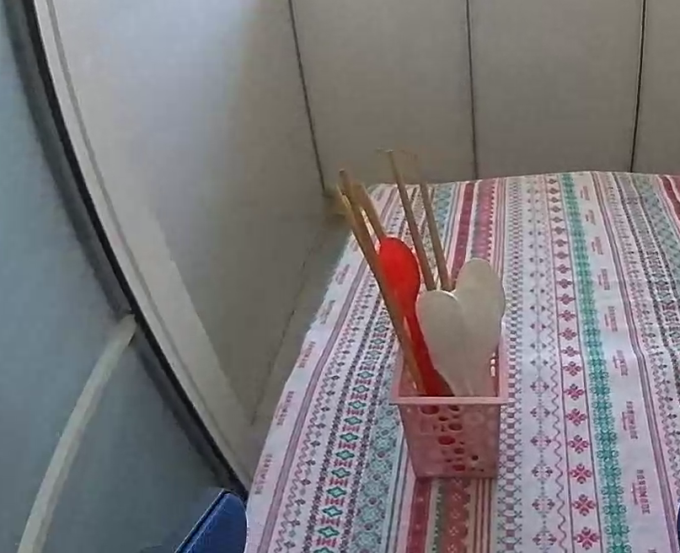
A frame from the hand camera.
Straight-line distance, the white plastic spoons seen at (461, 323) to the red plastic spoon seen at (401, 275): 5cm.
The straight-line distance between the pink perforated plastic basket seen at (453, 432) and the surface at (517, 64) is 101cm.
Along the camera's viewing axis, the white plastic spoons seen at (461, 323) is 35cm out.
Looking through the camera, the surface at (139, 306) is about 43cm away.
The distance from the camera to the surface at (238, 475) exceeds that to the surface at (138, 507) by 15cm.
